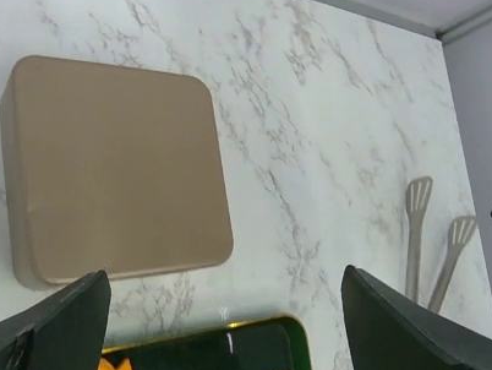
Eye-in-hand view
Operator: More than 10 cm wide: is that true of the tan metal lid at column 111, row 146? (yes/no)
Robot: Yes.
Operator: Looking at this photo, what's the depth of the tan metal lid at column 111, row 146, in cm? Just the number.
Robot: 39.7
